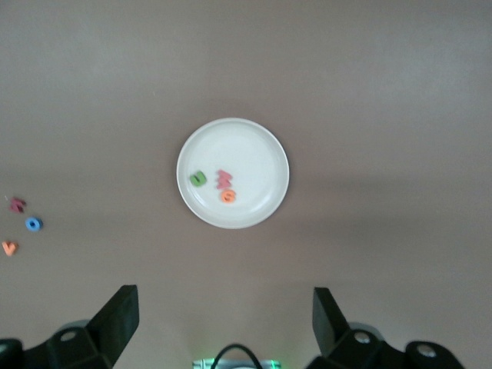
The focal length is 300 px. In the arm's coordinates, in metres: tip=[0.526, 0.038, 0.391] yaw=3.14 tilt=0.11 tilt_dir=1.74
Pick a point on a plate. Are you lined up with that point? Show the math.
Plate: at (233, 164)
Going straight down, the gripper lands at: (235, 170)
Offset right in the picture ≈ -0.003 m
Offset up in the picture ≈ 0.010 m
Picture right, in the arm's axes = (cos(yaw), sin(yaw)) = (cos(3.14), sin(3.14)) = (-1.000, 0.002)
Picture up, in the arm's axes = (-sin(yaw), cos(yaw)) = (-0.002, -1.000)
Move = offset right * picture right + offset up * picture up = -0.003 * (-1.000, 0.002) + 0.010 * (-0.002, -1.000) = (0.003, -0.010) m
Goal = tip + move = (0.526, 0.038) + (0.003, -0.010) = (0.529, 0.028) m
Length of the move = sqrt(0.003^2 + (-0.010)^2) = 0.010 m
Lined up (within 0.02 m)? 0.010 < 0.02, so yes
